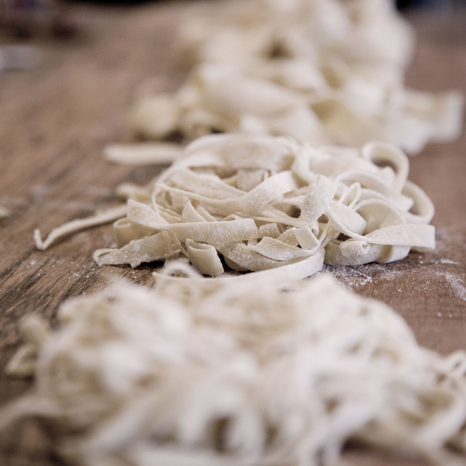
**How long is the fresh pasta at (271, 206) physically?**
About 17.9cm.

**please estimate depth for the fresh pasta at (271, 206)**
About 34.3cm.

